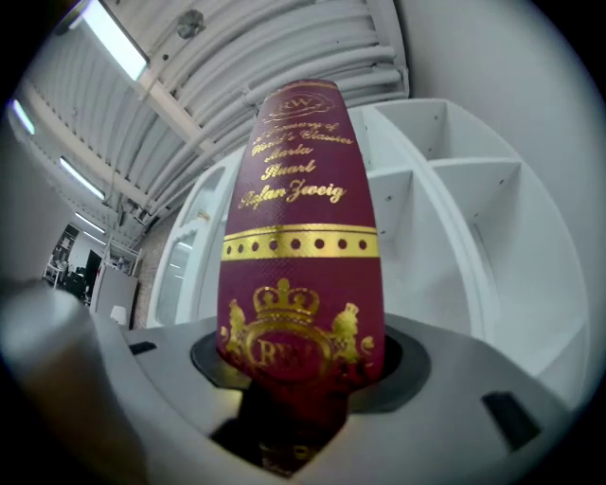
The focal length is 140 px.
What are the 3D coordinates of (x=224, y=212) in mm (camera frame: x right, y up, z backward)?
(-191, 64, -312)

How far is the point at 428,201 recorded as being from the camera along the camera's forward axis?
0.15m

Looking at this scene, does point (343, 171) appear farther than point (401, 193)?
No

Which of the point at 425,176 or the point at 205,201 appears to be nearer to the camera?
the point at 425,176

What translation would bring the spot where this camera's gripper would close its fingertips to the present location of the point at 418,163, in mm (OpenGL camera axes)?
(183, 172, -67)

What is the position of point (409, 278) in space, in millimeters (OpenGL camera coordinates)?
(233, -86, -273)

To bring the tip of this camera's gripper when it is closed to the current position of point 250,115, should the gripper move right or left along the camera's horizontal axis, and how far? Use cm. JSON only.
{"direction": "left", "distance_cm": 41.4}

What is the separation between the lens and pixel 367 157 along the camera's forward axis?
44.0 cm

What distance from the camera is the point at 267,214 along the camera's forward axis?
0.06 meters

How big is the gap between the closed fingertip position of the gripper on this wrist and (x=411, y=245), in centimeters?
25.7

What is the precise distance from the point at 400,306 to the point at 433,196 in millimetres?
276

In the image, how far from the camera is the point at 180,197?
149.2cm

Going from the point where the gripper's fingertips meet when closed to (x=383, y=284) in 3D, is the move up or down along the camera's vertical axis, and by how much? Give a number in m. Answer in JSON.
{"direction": "down", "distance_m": 0.064}

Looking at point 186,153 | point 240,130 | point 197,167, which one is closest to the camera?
point 240,130

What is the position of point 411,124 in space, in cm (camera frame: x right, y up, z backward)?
(33.9, 36.7, -31.8)

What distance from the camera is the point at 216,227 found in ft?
0.94

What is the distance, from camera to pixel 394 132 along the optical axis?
221mm

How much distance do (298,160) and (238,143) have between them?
1346 mm

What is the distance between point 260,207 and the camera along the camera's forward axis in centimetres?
6.4

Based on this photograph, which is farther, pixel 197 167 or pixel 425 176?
pixel 197 167

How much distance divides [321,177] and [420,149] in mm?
605

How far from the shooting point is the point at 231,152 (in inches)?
42.79

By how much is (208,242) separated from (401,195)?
0.38 metres

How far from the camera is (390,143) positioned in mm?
226

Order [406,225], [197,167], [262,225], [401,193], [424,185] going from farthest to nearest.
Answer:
[197,167] → [406,225] → [401,193] → [424,185] → [262,225]

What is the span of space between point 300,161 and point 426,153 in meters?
0.63

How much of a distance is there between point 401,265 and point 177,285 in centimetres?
54.3
